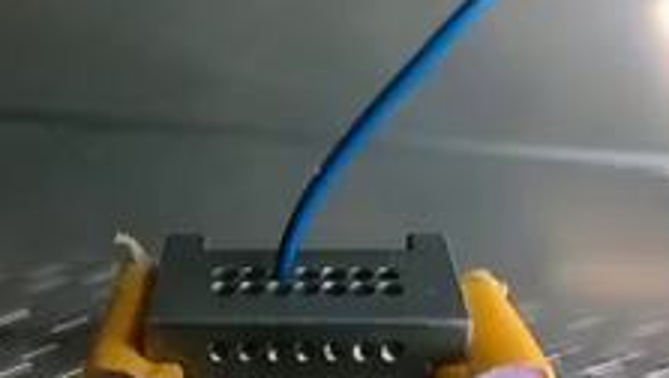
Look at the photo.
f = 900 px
Depth of the point at <307, 127> from the viewer?
about 28.3 cm
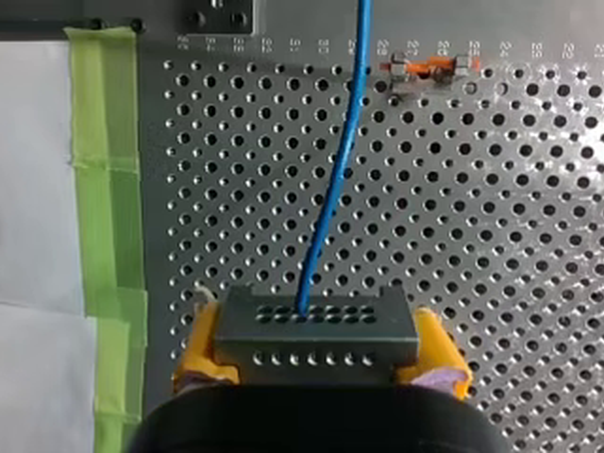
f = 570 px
Depth of the point at <16, 21> from the viewer?
about 42.3 cm
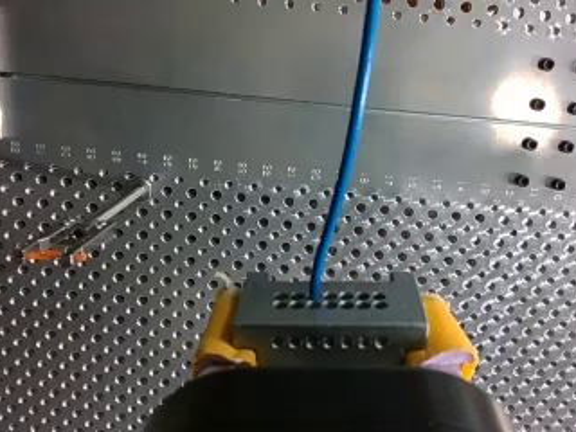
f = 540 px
Depth of the point at <252, 233> from the viewer?
about 46.2 cm
